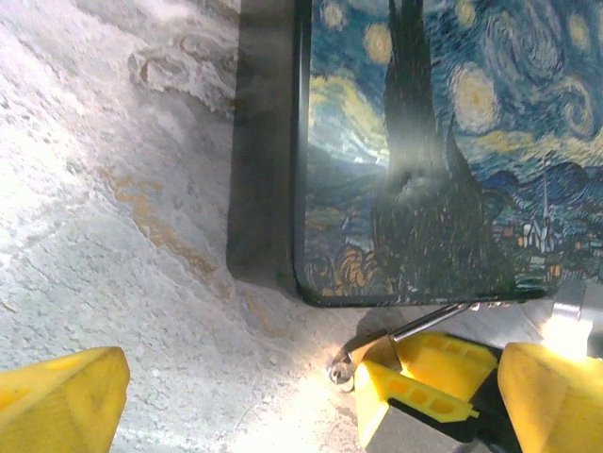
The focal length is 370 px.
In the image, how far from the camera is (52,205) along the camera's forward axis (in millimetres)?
162

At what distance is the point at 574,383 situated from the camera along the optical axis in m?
0.07

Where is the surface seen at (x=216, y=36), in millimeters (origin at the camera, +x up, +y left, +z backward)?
(104, 49, -199)

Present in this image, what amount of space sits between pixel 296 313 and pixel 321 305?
9.3 cm

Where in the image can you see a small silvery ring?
[340,374]

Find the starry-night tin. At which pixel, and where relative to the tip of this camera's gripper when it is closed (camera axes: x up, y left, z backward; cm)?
(443, 142), offset (7.0, -5.6, -6.0)

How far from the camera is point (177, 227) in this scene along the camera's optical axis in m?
0.19

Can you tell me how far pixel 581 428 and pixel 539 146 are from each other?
0.508ft

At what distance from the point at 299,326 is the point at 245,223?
6.7 cm

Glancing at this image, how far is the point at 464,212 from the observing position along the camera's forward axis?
156 mm

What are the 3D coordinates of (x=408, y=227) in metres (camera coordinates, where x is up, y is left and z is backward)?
(0.000, -0.039, -0.141)

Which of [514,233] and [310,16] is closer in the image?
[310,16]

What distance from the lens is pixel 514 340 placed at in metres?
0.30

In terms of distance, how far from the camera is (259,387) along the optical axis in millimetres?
200

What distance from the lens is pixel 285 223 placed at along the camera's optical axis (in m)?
0.12

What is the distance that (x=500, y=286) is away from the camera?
16.5 centimetres

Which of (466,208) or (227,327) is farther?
(227,327)

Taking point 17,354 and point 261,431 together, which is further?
point 261,431

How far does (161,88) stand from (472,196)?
15.8 cm
